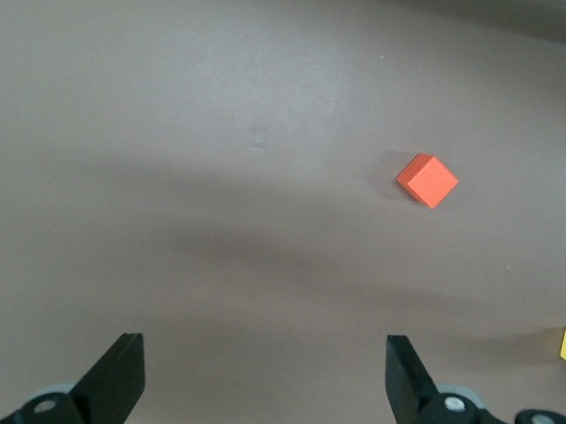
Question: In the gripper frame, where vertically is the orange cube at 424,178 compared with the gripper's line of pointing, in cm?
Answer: About 4.4cm up.

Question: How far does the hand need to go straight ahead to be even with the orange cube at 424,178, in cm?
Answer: 36.6cm from the fingertips.

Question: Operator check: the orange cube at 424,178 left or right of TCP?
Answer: Confirmed: right.

